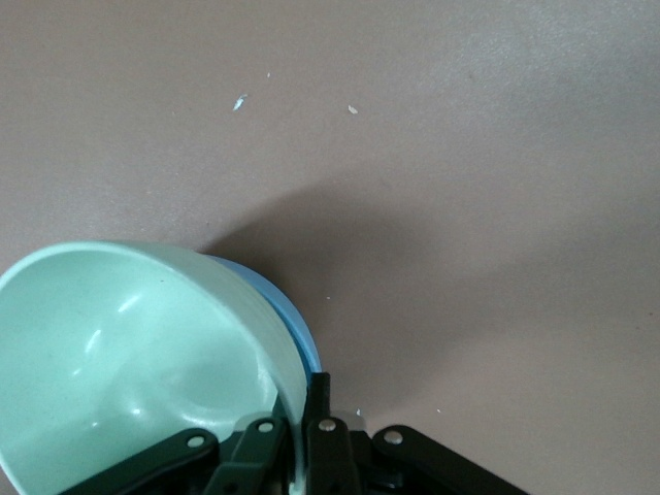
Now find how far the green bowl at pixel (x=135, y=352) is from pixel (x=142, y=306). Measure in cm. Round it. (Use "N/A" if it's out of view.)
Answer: 2 cm
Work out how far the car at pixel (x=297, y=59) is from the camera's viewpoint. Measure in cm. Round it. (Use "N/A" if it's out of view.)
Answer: N/A
